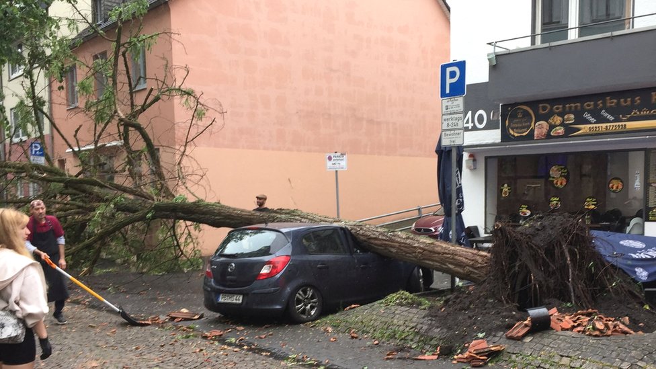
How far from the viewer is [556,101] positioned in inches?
440

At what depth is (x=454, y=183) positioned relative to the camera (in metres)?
8.12

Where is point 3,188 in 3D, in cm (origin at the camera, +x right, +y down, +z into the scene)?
(-713, 9, 1306)

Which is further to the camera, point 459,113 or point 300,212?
point 300,212

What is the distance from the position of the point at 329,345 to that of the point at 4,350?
3904mm

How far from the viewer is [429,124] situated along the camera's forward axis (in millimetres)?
22844

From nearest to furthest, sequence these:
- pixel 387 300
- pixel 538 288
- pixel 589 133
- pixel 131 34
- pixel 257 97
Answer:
pixel 538 288 → pixel 387 300 → pixel 589 133 → pixel 131 34 → pixel 257 97

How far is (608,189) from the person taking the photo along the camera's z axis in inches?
438

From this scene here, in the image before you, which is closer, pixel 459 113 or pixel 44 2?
pixel 459 113

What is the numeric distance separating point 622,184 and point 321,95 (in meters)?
10.7

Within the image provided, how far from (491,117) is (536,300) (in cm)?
593

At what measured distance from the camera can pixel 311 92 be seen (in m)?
19.2

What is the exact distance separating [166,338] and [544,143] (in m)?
7.66

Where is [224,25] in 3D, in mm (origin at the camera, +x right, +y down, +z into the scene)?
(-2951, -4557, 17031)

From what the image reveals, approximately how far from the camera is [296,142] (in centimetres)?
1880

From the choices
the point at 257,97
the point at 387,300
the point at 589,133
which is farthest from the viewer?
the point at 257,97

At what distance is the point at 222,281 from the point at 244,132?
378 inches

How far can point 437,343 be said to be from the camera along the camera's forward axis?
666 cm

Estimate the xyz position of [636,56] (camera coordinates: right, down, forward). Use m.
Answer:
(5.11, -2.11, 9.84)

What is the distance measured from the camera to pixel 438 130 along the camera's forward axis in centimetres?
2333

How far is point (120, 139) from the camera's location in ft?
45.2

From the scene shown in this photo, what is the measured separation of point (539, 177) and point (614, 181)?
1445mm

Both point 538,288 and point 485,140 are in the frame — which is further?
point 485,140
